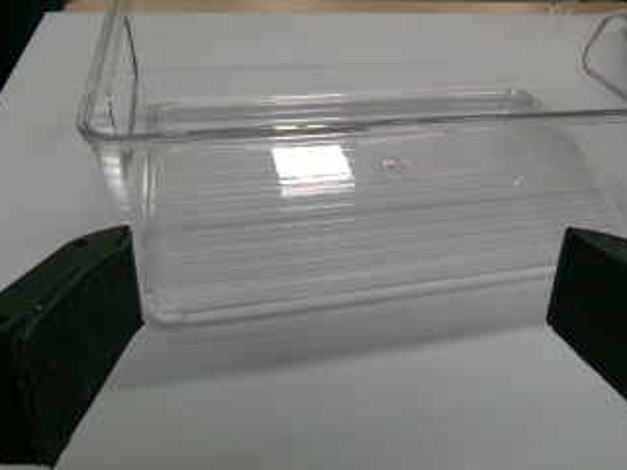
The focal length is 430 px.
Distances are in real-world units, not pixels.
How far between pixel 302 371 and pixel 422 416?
4.5 cm

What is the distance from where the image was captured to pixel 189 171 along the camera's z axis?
0.231 meters

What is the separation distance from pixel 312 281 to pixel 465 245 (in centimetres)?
7.7

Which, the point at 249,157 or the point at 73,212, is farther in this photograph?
the point at 249,157

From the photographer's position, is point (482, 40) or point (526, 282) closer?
point (526, 282)

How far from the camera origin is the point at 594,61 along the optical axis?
375mm

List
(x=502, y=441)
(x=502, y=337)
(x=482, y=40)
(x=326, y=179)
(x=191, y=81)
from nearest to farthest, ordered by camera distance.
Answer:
1. (x=502, y=441)
2. (x=502, y=337)
3. (x=326, y=179)
4. (x=191, y=81)
5. (x=482, y=40)

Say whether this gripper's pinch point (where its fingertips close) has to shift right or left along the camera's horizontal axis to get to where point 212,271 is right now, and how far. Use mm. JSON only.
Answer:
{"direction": "left", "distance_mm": 50}

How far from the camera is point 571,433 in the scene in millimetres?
148

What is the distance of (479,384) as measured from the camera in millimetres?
158

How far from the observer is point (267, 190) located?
22.4cm

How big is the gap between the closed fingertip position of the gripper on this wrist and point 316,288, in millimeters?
74

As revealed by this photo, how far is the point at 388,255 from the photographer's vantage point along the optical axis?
198 mm

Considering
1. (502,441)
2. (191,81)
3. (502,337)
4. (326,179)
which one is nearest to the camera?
(502,441)

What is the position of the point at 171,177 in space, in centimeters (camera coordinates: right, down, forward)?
(-7.7, -3.1, 22.7)

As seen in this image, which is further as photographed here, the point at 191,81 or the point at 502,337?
the point at 191,81

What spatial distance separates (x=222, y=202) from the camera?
0.706 ft

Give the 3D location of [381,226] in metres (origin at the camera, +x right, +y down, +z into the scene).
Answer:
(0.033, -0.004, 0.212)

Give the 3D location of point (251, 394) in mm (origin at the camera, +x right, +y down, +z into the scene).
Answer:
(-22, 56, 149)

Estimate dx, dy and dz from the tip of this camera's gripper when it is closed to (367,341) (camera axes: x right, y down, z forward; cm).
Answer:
(1.5, 4.0, 5.5)

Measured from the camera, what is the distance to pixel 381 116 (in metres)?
0.284

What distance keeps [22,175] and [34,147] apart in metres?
0.024

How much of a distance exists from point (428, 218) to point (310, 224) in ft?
0.198

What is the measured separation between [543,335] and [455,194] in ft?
0.286

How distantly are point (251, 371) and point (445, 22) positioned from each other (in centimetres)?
39.9

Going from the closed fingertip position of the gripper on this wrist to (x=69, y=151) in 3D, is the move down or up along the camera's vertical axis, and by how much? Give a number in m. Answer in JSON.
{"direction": "up", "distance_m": 0.049}

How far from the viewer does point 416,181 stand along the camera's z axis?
0.239 meters
